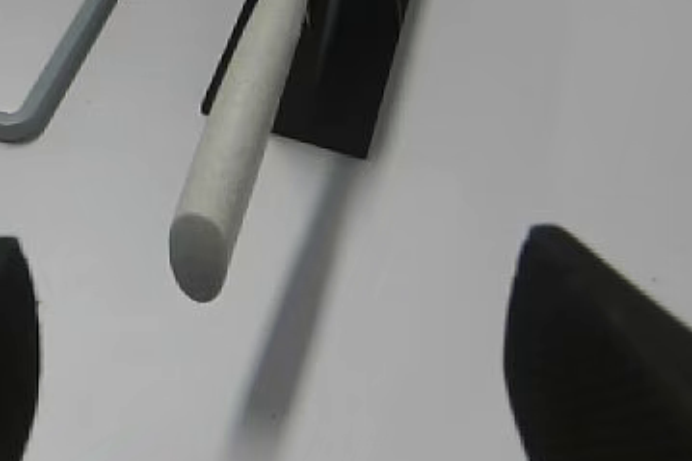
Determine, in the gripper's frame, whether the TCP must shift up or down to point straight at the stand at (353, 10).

down

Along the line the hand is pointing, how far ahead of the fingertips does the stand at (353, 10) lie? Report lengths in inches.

roughly 12.9 in

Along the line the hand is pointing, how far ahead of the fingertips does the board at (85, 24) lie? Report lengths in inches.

roughly 12.4 in

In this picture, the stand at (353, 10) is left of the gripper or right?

right

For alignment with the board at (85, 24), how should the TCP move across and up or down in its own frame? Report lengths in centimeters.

left by 8.3 cm, down by 7.1 cm

